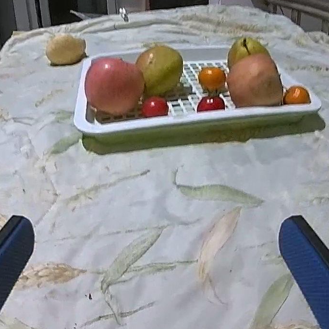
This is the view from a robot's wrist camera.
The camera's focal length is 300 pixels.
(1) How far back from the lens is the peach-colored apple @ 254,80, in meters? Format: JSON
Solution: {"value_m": 0.328}
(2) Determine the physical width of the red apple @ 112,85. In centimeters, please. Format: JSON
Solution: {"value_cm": 7.0}
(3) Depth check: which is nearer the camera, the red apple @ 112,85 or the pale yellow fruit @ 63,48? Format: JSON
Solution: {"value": "red apple"}
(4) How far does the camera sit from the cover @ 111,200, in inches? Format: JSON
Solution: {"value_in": 10.2}
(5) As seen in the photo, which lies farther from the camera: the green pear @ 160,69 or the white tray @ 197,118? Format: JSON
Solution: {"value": "green pear"}
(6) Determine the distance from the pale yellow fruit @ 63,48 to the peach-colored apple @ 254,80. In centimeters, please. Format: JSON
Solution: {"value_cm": 39.3}
